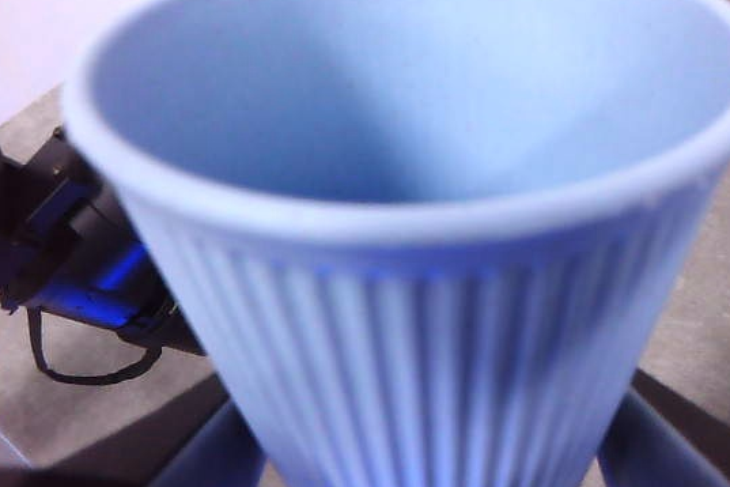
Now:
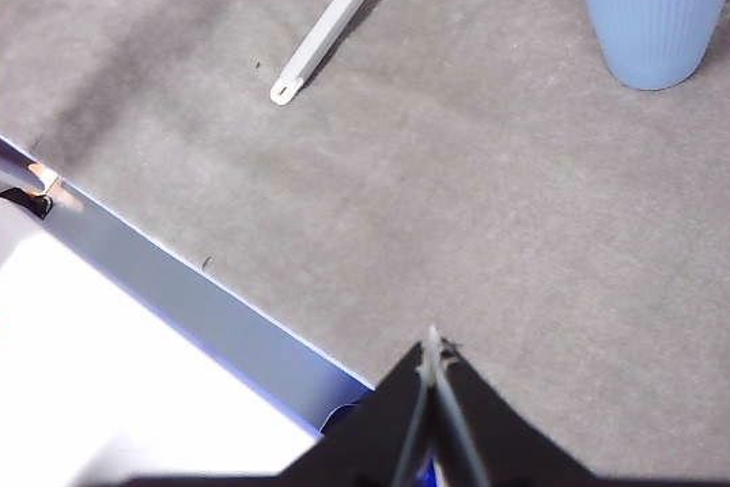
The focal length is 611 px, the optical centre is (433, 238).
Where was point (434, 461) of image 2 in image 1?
on the gripper
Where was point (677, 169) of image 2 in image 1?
out of view
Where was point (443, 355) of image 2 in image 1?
on the gripper
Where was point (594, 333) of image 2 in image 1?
out of view
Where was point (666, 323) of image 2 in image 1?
out of view
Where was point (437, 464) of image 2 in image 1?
on the gripper
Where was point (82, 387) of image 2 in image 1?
out of view
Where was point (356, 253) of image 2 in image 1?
out of view
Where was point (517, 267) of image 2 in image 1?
out of view
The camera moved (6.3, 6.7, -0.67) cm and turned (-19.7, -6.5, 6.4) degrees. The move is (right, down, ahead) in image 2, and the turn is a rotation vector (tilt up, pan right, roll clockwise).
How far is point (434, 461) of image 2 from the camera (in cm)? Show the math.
Same point in image 1: it moves with the camera, so can't triangulate
Depth by eye ≈ 12.0 cm
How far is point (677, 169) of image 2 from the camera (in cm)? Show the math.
Same point in image 1: out of view, so can't triangulate
Depth by eye ≈ 34.6 cm
